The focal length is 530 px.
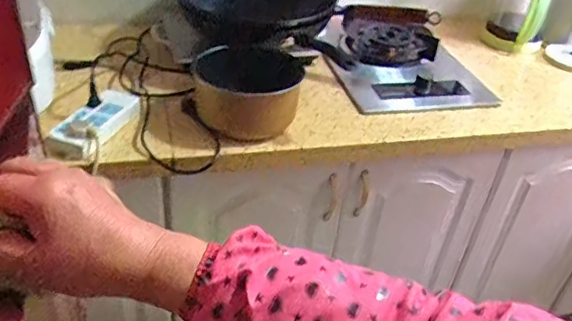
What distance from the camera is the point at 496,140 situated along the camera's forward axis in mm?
1081

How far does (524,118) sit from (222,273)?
3.296 ft

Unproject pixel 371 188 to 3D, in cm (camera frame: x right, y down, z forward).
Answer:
(17.9, 5.8, 111.7)

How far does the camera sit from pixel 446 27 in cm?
121.4

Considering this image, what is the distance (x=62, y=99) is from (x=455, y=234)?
3.272ft

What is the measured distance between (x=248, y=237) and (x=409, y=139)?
69.8 centimetres

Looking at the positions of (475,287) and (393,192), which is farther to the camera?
(475,287)

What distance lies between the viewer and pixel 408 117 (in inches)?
41.62

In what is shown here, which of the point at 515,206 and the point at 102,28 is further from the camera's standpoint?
the point at 515,206

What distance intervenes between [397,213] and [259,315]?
0.930 metres

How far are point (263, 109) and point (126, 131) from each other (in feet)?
0.810

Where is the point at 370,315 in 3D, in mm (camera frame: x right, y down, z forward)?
(52, 95, 327)

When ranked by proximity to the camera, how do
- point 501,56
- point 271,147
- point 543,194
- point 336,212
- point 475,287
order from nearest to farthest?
point 271,147, point 336,212, point 501,56, point 543,194, point 475,287

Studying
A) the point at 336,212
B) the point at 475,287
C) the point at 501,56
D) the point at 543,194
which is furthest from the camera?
the point at 475,287

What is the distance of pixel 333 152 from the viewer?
0.996m

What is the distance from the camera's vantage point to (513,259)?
5.708ft

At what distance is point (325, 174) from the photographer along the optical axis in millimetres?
1044

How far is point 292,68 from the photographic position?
1.007 m

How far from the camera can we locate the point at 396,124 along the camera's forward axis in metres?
1.046

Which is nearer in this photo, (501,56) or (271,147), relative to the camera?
(271,147)

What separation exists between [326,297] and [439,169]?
0.850 metres

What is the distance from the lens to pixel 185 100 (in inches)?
40.33

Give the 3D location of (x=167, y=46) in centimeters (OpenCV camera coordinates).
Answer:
(-26.8, -25.9, 120.8)
